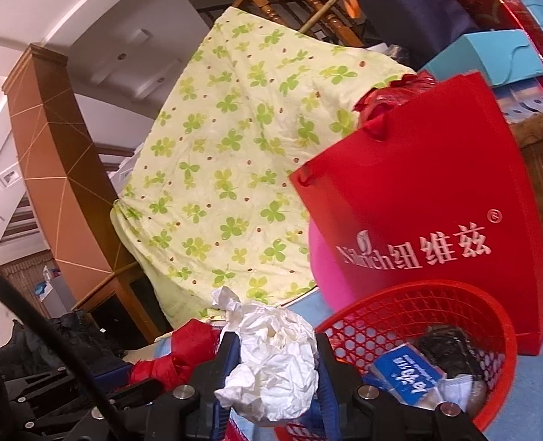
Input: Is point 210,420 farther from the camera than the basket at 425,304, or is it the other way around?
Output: basket at 425,304
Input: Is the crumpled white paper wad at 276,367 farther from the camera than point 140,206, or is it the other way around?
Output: point 140,206
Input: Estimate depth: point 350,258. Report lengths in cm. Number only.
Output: 41.3
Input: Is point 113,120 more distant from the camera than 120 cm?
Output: yes
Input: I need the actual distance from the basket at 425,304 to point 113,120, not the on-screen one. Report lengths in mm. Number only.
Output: 3674
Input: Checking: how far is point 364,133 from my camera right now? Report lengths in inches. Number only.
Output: 10.3
